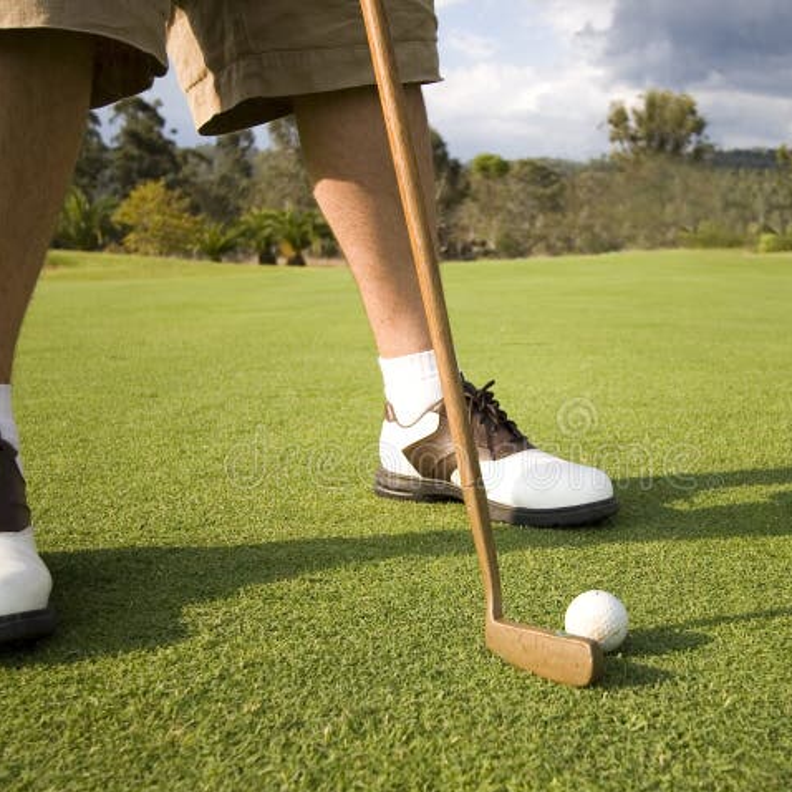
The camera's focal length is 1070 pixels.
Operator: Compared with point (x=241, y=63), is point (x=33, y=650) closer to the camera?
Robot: Yep
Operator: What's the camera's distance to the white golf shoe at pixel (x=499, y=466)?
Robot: 110.5 centimeters
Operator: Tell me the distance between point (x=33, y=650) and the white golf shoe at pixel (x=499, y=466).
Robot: 49.4 centimeters
